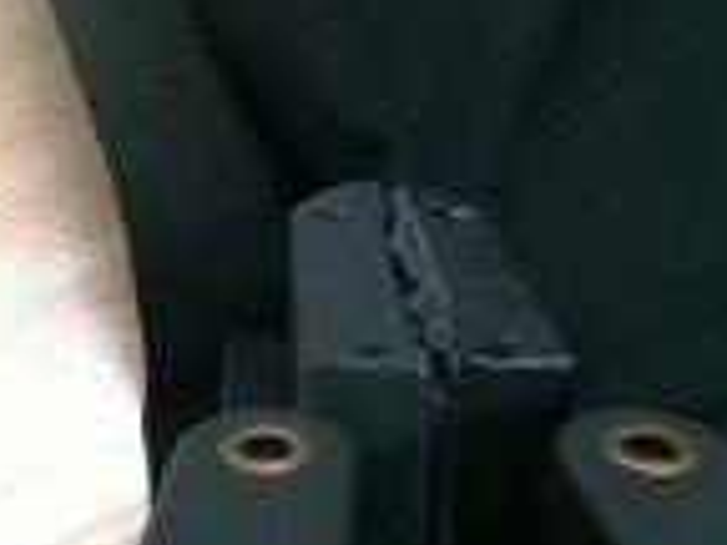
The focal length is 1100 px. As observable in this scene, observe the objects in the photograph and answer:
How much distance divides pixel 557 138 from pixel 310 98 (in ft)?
0.087

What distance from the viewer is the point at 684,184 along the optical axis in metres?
0.114

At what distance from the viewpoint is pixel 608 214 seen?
11.1cm

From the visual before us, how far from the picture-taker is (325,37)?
109 mm

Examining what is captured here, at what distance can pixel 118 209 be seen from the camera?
106 millimetres

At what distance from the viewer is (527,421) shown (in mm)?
80

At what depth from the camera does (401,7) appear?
0.116 m

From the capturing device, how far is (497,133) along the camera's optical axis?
0.110 m

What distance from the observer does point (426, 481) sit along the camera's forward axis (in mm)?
80

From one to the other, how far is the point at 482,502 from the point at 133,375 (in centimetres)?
3.8

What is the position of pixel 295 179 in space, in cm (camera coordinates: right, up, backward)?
(-0.7, 0.9, -10.6)

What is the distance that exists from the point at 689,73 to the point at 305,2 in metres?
0.042

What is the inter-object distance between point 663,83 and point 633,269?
2.3cm

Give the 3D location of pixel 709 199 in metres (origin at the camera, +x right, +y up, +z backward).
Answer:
(0.035, 0.007, -0.113)

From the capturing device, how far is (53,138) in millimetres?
113

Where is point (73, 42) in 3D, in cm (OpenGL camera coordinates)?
(-3.0, 2.3, -10.9)

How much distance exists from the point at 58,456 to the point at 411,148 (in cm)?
4.5

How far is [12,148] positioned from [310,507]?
0.217ft
